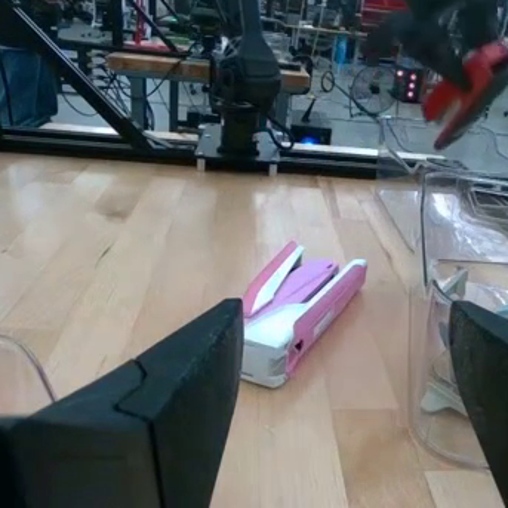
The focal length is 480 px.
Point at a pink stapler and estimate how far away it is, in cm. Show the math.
Position in the image: (299, 292)
Edge pixels: (255, 280), (320, 332)
Size in the image = sqrt((320 - 255)^2 + (332 - 280)^2) = 83 px
Physical size: about 6.3 cm
Depth = focal length * physical size / size in the image = 480 * 6.3 / 83 = 36.4 cm
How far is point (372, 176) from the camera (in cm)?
76.0
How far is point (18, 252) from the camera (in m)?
0.441
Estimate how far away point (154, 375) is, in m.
0.068
